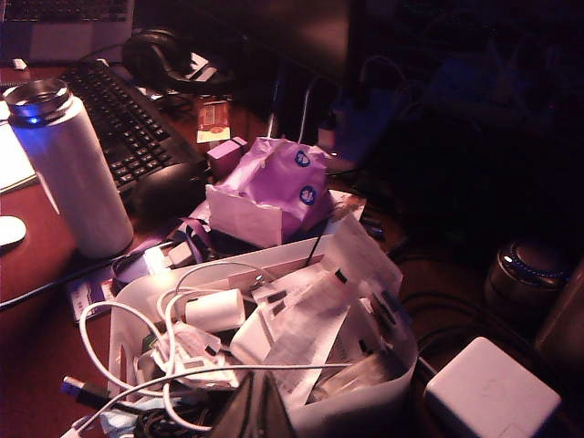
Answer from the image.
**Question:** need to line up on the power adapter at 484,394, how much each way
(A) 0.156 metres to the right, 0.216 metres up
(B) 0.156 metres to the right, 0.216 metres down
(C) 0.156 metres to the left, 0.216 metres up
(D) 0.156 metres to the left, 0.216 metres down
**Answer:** B

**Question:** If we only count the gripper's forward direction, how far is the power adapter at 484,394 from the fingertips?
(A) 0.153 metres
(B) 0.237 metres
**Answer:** A

